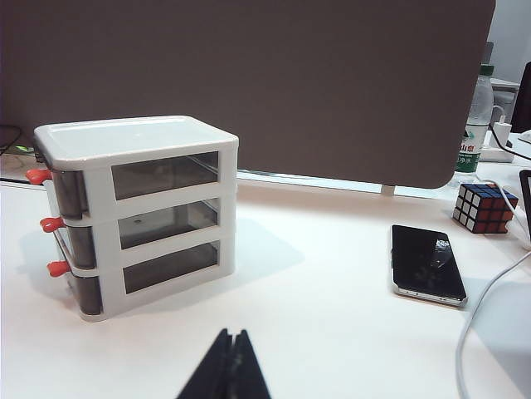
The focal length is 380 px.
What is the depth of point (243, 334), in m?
0.314
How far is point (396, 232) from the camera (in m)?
0.520
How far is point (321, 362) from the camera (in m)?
0.318
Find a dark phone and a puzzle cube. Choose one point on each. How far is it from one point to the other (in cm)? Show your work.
Dark phone: at (425, 266), depth ≈ 44.4 cm
Puzzle cube: at (482, 211), depth ≈ 54.1 cm
Difference in the image plane ≈ 13.5 cm
Depth difference = 54.1 − 44.4 = 9.7 cm
Distance = √(difference in the image plane² + depth difference²) = √(13.5² + 9.7²) = 16.6 cm
